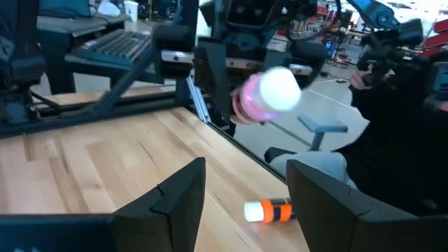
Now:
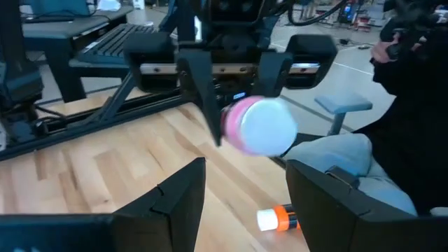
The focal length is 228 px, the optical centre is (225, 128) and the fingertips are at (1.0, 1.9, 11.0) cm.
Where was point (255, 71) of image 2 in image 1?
[257, 67]
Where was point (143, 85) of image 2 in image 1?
[161, 71]
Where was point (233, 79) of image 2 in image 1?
[238, 74]
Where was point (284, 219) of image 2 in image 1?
[269, 212]
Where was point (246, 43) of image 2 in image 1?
[253, 43]
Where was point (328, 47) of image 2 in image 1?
[322, 52]
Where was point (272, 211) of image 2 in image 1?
[259, 204]
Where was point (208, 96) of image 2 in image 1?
[221, 81]
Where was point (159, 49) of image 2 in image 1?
[182, 38]
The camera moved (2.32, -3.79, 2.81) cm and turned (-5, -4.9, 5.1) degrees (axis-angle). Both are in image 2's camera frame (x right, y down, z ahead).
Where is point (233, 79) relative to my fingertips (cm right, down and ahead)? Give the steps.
Match in image 1: (238, 74)
Lens distortion: small
Corrected for the turn = (238, 74) rotated by (5, 4.9, -5.1) degrees = (252, 50)
Parallax in y = 50 - 79 = -29 px
Pixels from centre = 50 - 128 = -78 px
Depth = (focal length · move down - pixels from centre · move ahead) / parallax = (228 · (-3.79) - (-78) · 2.81) / (-29) = (-864.12 - (-219.18)) / (-29) = -644.94 / (-29) = 22.2 cm
Right of the camera = (x - centre x) · depth / focal length = (233 - 225) · 22.2 / 228 = 0.8 cm
Down from the camera = (y - centre y) · depth / focal length = (79 - 128) · 22.2 / 228 = -4.8 cm
Offset = (right, down, depth) - fingertips = (0.8, -4.8, 22.2) - (1.0, 1.9, 11.0) = (-0.2, -6.7, 11.2) cm
Between the fingers? no
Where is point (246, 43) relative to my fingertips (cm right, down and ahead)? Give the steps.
Match in image 1: (253, 43)
Lens distortion: small
Corrected for the turn = (253, 43) rotated by (5, 4.9, -5.1) degrees = (265, 15)
Parallax in y = 15 - 43 = -28 px
Pixels from centre = 15 - 128 = -113 px
Depth = (focal length · move down - pixels from centre · move ahead) / parallax = (228 · (-3.79) - (-113) · 2.81) / (-28) = (-864.12 - (-317.53)) / (-28) = -546.59 / (-28) = 19.5 cm
Right of the camera = (x - centre x) · depth / focal length = (246 - 225) · 19.5 / 228 = 1.8 cm
Down from the camera = (y - centre y) · depth / focal length = (43 - 128) · 19.5 / 228 = -7.3 cm
Offset = (right, down, depth) - fingertips = (1.8, -7.3, 19.5) - (1.0, 1.9, 11.0) = (0.8, -9.2, 8.5) cm
Between the fingers? no
